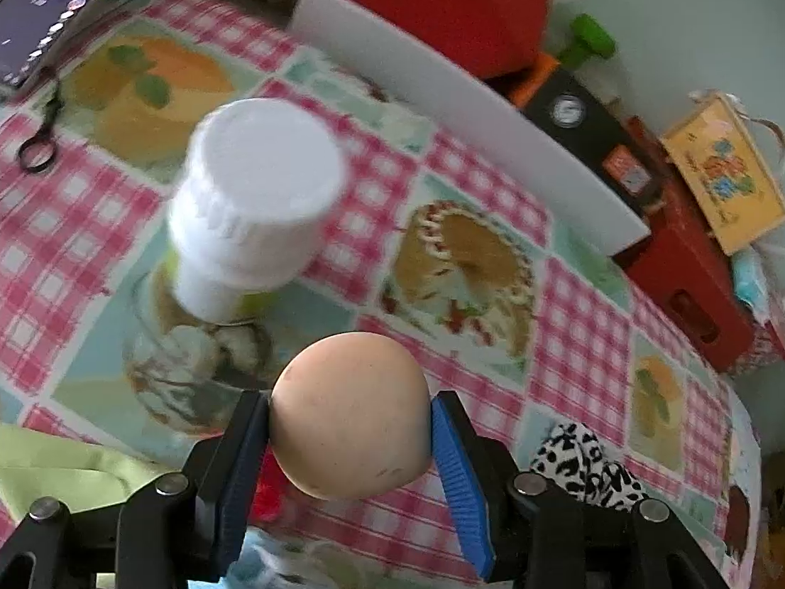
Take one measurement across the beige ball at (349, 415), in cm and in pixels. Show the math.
Actual span: about 4.6 cm
Endpoints: (347, 333), (352, 498)
Span in the image = sqrt((352 - 347)^2 + (498 - 333)^2) = 165 px
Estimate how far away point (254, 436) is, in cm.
9.9
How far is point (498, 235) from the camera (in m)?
0.30
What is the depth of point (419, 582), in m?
0.18
